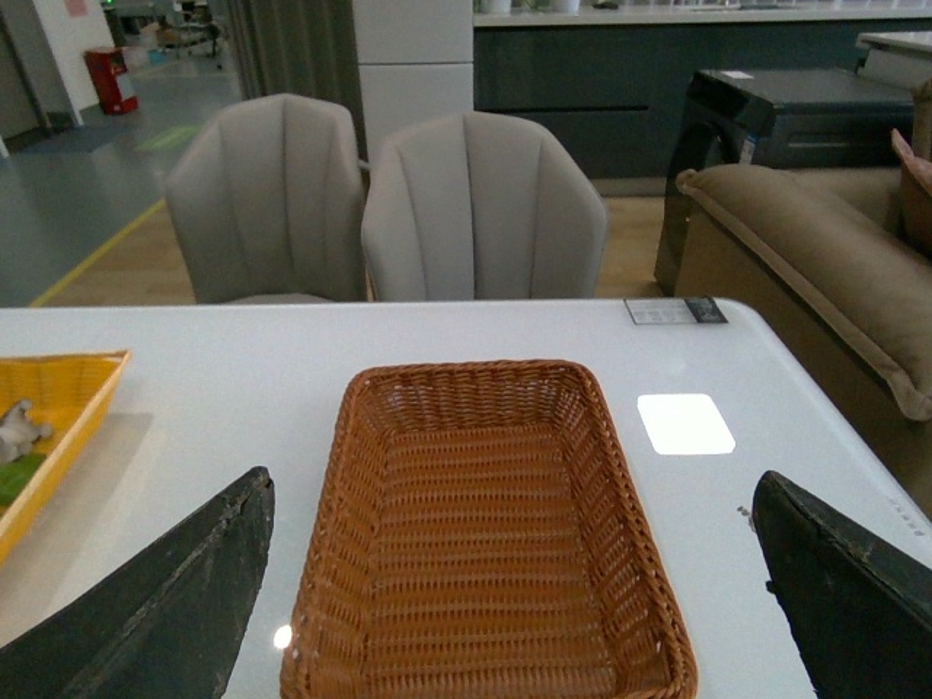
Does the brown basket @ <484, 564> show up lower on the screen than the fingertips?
Yes.

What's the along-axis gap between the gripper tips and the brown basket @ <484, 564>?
That'd be 240 millimeters.

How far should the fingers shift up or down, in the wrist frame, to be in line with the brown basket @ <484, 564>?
Nudge it 305 millimeters down.

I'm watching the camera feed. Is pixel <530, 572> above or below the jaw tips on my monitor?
In the camera image, pixel <530, 572> is below the jaw tips.

